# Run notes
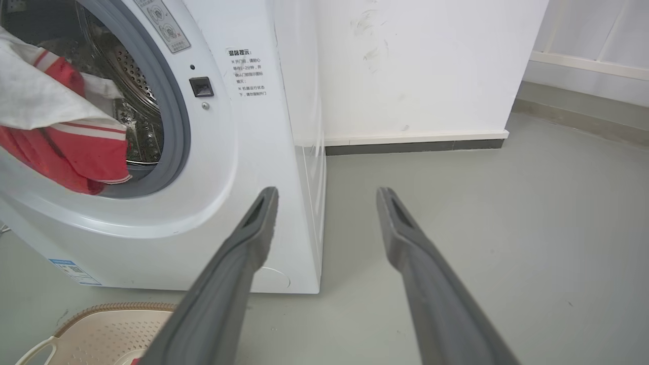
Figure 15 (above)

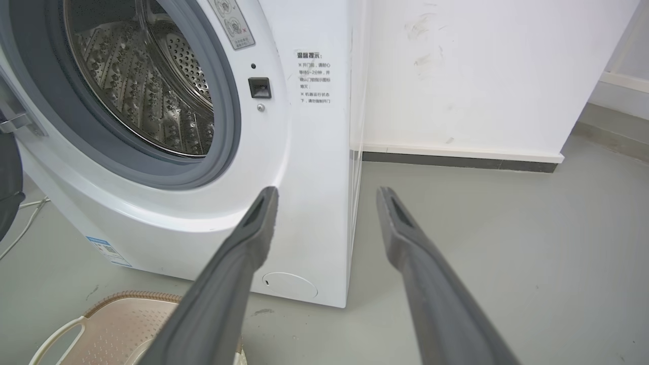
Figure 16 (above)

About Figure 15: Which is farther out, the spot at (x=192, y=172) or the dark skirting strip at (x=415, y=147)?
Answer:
the dark skirting strip at (x=415, y=147)
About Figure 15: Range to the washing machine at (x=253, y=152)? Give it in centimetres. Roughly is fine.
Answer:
32 cm
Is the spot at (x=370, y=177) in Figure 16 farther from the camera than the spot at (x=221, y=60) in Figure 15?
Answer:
yes
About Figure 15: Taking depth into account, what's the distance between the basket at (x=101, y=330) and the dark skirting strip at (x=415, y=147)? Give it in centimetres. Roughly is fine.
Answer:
102 cm
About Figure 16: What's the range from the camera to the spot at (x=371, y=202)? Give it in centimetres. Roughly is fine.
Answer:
80 cm
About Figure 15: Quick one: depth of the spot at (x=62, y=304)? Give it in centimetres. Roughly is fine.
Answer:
60 cm
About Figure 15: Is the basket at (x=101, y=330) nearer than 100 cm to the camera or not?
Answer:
yes
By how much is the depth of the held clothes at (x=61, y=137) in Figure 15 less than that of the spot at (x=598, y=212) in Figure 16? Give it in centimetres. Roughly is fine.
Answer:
43 cm
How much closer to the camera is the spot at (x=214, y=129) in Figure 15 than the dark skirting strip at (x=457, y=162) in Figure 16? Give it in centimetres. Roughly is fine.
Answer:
58 cm
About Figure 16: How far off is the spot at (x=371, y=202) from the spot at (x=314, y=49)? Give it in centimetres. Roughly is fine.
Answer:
63 cm
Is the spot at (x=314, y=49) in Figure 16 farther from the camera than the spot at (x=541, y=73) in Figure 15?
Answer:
no
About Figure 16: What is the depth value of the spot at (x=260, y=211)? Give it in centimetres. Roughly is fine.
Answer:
9 cm
